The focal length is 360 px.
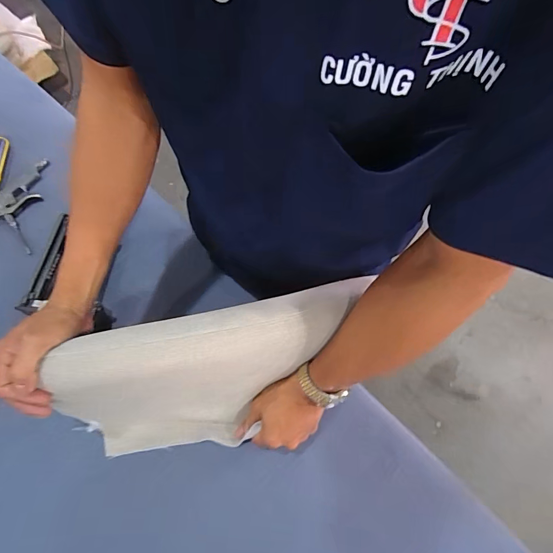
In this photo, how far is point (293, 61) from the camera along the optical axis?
0.189m

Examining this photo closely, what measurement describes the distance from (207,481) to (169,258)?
1.146 ft

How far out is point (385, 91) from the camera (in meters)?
0.182

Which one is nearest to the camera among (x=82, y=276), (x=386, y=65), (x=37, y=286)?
(x=386, y=65)

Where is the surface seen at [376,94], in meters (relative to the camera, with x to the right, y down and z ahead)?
(0.045, -0.084, 0.185)

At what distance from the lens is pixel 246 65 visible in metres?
0.204

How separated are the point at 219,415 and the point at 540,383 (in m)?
1.358

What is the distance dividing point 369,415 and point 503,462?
996 mm

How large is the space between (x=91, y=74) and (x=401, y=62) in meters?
0.294

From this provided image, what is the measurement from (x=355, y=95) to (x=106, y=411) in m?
0.397

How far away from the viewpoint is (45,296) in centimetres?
51.1

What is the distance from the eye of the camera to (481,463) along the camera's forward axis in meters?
1.211

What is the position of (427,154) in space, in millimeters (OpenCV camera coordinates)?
(70, -57, 191)

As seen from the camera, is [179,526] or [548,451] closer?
[179,526]

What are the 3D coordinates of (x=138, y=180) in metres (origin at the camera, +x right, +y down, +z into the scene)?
(-0.152, -0.102, 0.380)

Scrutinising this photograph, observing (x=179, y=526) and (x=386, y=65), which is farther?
(x=179, y=526)

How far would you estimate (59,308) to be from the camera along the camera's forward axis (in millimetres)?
348

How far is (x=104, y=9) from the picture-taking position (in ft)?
0.831

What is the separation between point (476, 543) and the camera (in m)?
0.469

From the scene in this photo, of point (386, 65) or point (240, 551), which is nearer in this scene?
point (386, 65)

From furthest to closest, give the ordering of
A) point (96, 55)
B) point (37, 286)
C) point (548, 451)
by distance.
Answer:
point (548, 451), point (37, 286), point (96, 55)

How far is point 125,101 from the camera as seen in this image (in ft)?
1.146

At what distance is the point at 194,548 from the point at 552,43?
55.5cm
